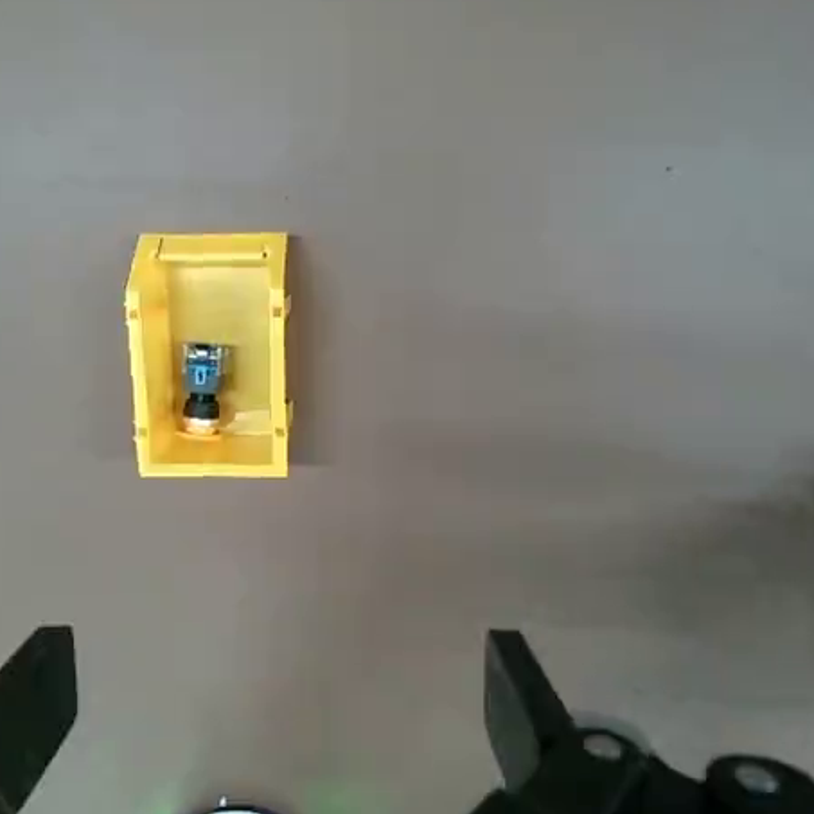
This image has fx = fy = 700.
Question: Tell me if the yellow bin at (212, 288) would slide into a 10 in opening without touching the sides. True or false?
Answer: True

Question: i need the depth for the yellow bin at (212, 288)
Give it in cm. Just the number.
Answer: 55.8

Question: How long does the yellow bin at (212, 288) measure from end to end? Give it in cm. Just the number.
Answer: 18.1

